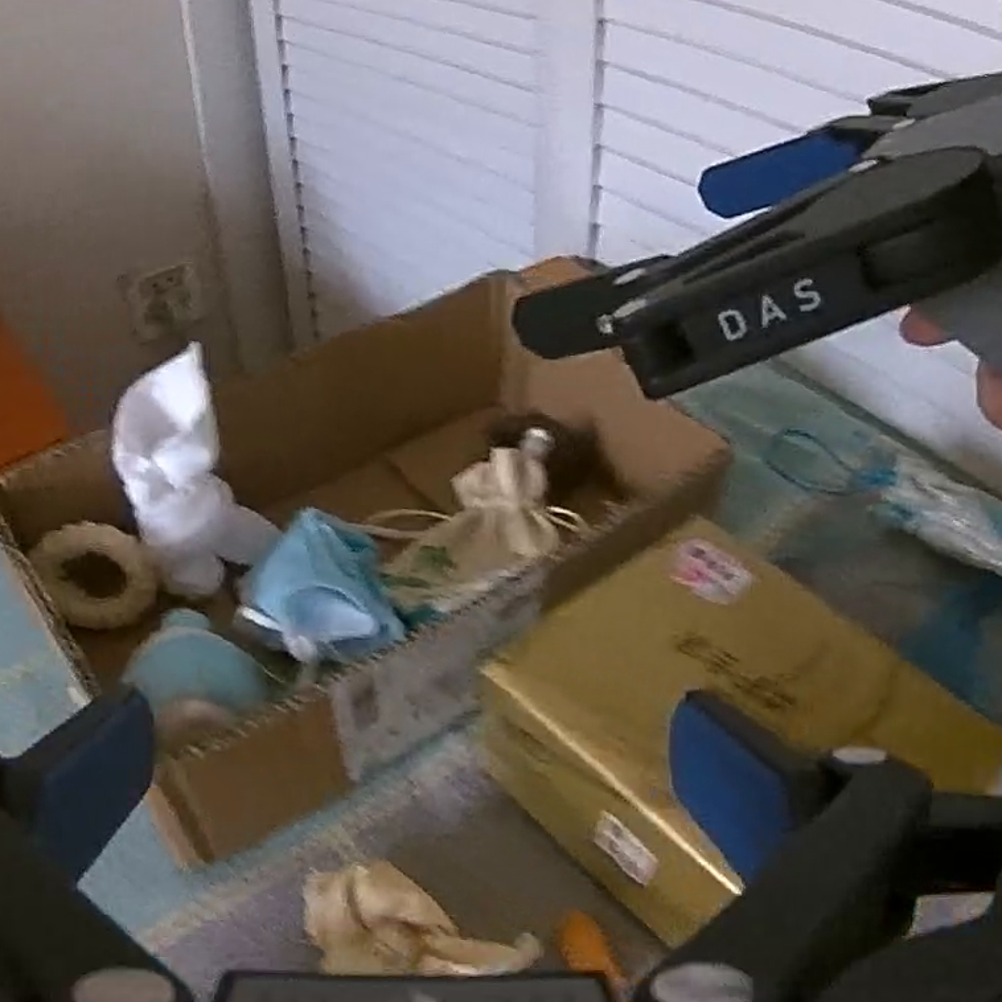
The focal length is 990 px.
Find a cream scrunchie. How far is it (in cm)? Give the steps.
Pixel: (119, 587)
Edges: (73, 524), (124, 626)
Size in pixels = sqrt((124 - 73)**2 + (626 - 524)**2) = 114 px
Physical size ~ 4.1 cm
Distance from the camera = focal length * physical size / size in pixels = 990 * 4.1 / 114 = 35.6 cm
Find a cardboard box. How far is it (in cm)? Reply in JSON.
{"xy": [376, 414], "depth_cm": 40.7}
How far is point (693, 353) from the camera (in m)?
0.197
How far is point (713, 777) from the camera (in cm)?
11.8
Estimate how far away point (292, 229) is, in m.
1.005
